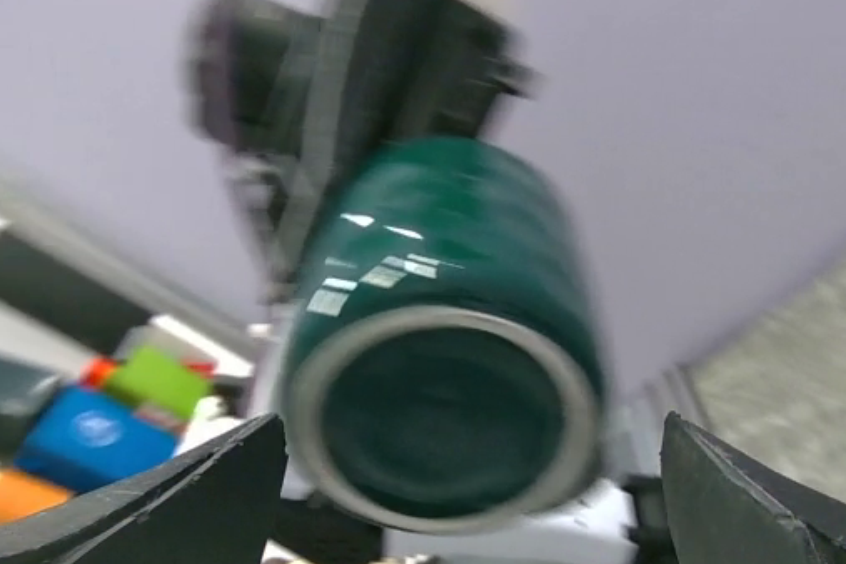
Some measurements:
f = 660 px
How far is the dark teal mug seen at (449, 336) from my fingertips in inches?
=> 1.0in.
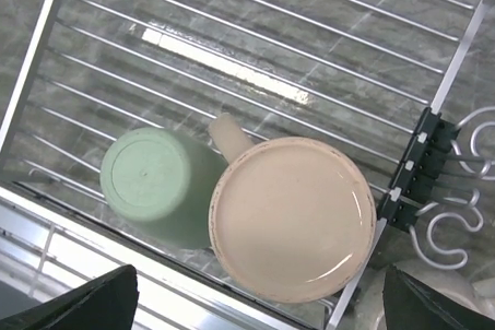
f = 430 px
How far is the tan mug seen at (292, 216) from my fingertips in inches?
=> 1.9in.
